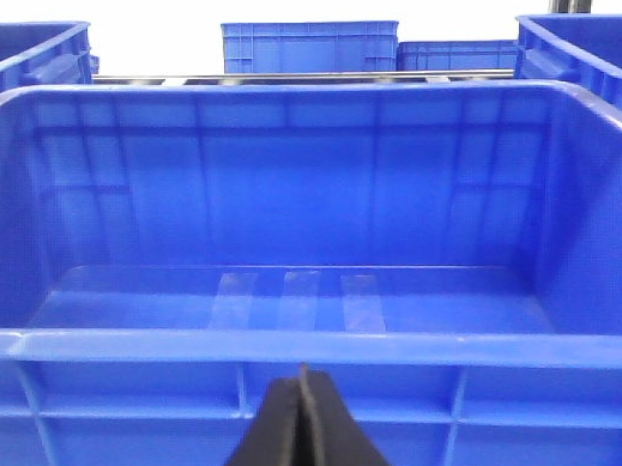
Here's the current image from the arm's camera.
Distance from the claw tips to the empty blue box near (293, 343) is estimated at 2.7 inches.
